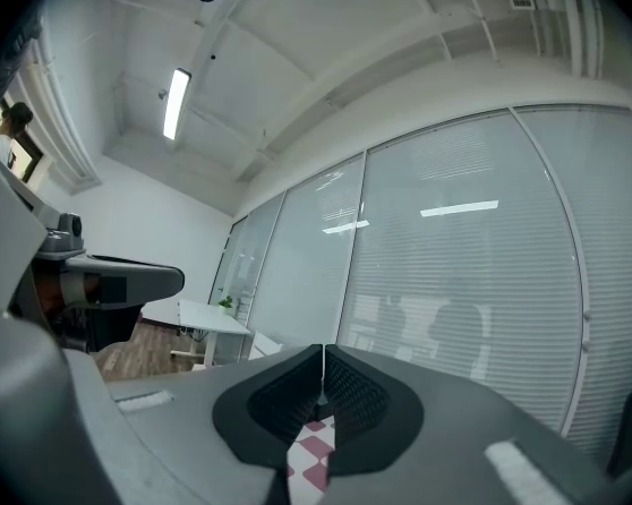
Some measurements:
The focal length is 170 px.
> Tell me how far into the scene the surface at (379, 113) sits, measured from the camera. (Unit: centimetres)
roughly 125.7 cm
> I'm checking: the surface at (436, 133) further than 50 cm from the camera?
yes
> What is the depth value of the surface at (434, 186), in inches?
roughly 28.7 in
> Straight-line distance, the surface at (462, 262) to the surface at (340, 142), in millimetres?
roughly 1519 mm
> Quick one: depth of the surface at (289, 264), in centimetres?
roughly 136.3 cm
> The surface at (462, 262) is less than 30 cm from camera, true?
no
